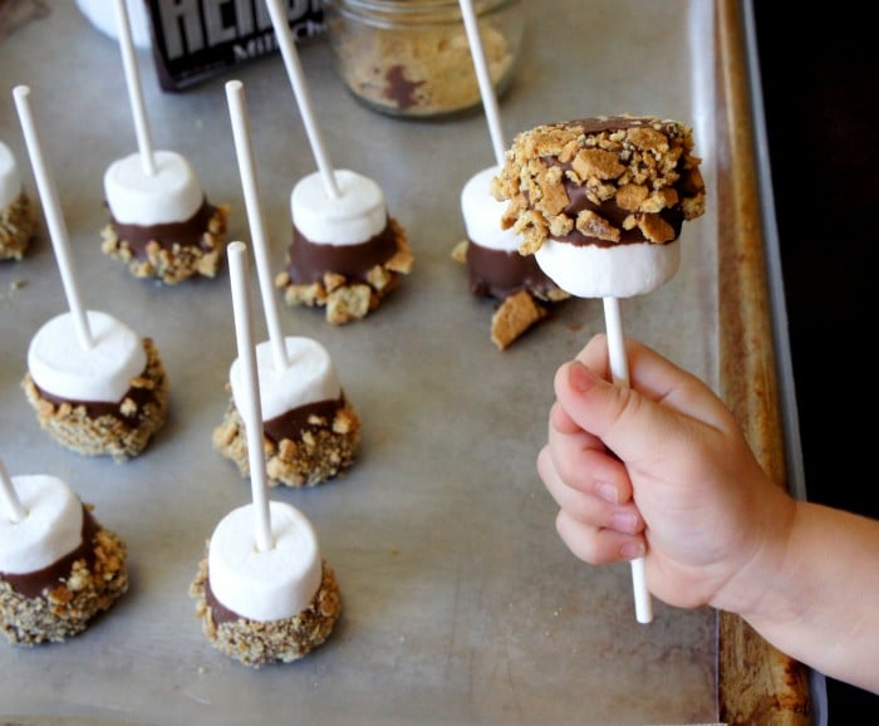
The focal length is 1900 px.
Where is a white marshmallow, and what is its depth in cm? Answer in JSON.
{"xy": [609, 268], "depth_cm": 45.7}
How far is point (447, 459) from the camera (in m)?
0.60
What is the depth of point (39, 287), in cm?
66.5
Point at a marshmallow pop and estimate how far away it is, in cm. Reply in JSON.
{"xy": [605, 217], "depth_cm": 45.1}
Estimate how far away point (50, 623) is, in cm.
54.3
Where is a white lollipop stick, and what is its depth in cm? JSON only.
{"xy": [623, 381], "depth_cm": 48.6}
